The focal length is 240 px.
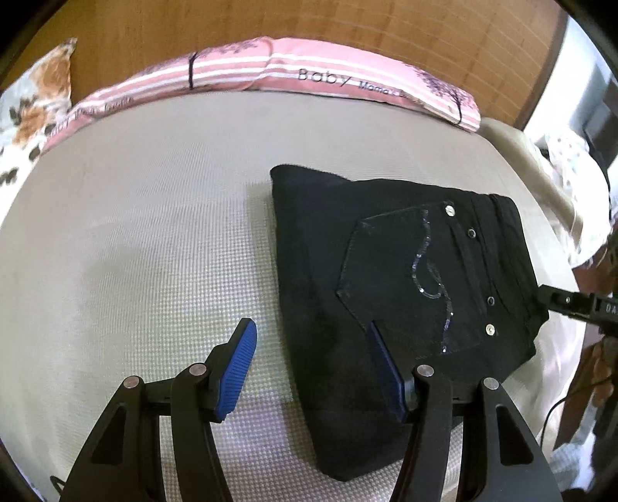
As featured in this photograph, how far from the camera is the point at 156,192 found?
20.0 cm

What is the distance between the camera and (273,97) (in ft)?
1.08

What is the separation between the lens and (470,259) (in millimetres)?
172

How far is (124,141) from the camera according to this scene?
234 millimetres

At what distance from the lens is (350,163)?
26.5cm

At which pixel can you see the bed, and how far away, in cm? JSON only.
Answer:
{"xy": [135, 231], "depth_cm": 17.6}

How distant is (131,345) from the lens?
0.438 ft

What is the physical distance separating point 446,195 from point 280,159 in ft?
0.58

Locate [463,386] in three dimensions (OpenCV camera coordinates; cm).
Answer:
(5.8, 4.7, 6.7)

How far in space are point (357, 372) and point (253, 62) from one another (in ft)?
1.46

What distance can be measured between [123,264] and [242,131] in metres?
0.21

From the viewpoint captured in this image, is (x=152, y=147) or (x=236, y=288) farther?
(x=152, y=147)

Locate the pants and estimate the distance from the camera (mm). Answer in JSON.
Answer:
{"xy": [401, 270], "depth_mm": 161}

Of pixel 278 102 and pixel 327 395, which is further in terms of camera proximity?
pixel 278 102

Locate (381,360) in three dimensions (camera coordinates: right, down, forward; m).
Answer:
(0.030, 0.042, 0.092)

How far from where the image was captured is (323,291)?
0.494 ft

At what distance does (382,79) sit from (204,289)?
0.46m

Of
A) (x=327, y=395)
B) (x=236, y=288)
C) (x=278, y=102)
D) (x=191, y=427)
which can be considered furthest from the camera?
(x=278, y=102)

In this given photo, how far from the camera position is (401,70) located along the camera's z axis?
13.68 inches
